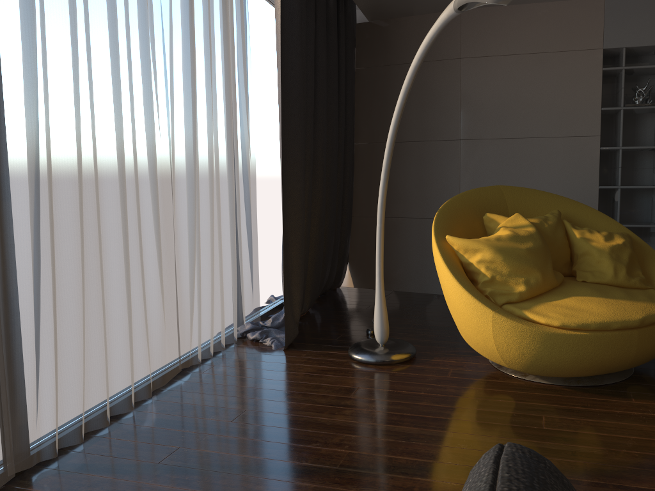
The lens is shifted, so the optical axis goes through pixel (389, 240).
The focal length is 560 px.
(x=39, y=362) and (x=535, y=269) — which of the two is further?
(x=535, y=269)

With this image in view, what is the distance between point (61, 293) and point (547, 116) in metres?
3.85

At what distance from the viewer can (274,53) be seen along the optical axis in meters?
4.48

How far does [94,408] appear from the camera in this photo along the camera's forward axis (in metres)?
2.33

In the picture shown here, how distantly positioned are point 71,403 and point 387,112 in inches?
146

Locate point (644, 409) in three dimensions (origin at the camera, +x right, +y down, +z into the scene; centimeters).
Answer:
(115, 77, 254)

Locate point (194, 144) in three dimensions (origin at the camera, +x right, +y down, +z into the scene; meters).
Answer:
(-1.04, -0.51, 3.00)

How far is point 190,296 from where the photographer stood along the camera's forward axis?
304cm

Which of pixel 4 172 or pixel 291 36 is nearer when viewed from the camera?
pixel 4 172

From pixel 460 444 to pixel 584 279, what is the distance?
136cm

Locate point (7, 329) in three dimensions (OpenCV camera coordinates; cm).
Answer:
(-130, 31, 192)

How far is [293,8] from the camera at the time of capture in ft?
11.7

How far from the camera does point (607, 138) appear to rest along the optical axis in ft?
16.3

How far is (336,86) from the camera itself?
14.8 feet

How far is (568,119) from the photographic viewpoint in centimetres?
469

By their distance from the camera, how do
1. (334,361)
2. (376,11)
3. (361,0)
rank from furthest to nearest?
(376,11)
(361,0)
(334,361)

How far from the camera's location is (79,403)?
2.21m

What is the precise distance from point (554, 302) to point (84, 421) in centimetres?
218

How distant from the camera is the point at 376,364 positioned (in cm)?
319

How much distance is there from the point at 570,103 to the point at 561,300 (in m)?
2.40

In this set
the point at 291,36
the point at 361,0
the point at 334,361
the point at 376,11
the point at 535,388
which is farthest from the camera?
the point at 376,11

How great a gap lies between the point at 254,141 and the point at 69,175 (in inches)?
72.3

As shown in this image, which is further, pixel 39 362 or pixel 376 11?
pixel 376 11
